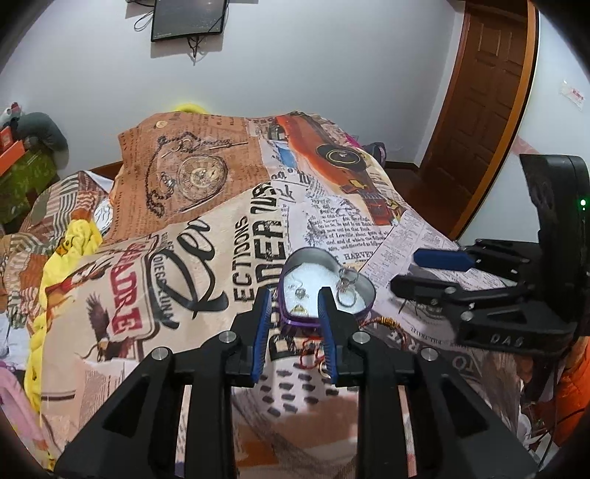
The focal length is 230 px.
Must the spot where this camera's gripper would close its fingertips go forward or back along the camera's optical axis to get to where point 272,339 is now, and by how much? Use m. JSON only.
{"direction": "forward", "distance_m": 0.064}

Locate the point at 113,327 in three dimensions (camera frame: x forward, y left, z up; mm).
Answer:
(171, 198, -98)

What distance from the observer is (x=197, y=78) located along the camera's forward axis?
0.965 m

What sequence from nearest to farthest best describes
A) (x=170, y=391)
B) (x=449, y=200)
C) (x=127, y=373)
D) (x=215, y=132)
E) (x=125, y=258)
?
(x=170, y=391) < (x=127, y=373) < (x=125, y=258) < (x=215, y=132) < (x=449, y=200)

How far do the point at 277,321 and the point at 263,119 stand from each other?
0.768 m

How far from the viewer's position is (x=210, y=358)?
0.218 feet

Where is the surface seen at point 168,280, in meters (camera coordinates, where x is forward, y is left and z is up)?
(0.230, 0.148, -0.050)

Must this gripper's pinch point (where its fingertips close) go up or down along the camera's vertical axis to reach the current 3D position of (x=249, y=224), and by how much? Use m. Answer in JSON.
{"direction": "up", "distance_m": 0.053}

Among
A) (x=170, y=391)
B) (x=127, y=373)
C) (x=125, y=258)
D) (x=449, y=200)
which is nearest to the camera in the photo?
(x=170, y=391)

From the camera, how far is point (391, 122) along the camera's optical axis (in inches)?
63.63

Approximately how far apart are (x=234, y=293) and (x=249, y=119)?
0.709 metres

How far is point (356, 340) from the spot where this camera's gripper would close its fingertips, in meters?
0.060

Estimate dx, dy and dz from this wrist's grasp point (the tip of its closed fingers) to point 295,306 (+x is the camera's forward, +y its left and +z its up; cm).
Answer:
(6.9, 0.0, -2.8)

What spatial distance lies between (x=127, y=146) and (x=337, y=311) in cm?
65.2

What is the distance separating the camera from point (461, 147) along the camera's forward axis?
142.7cm

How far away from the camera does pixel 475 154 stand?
1306 millimetres

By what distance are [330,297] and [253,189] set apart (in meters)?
0.341

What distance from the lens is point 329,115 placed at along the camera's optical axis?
1.438 m

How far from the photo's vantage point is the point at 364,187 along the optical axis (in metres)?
0.584

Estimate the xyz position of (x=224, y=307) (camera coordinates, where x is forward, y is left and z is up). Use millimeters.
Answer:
(219, 74, -72)

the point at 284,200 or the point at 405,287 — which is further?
the point at 284,200

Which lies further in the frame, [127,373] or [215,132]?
[215,132]

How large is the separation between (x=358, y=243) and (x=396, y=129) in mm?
1854

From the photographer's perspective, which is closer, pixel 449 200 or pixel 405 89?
pixel 405 89

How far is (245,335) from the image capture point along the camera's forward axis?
83 millimetres

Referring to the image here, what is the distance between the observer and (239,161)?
0.502 m

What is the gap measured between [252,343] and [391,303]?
20.9 centimetres
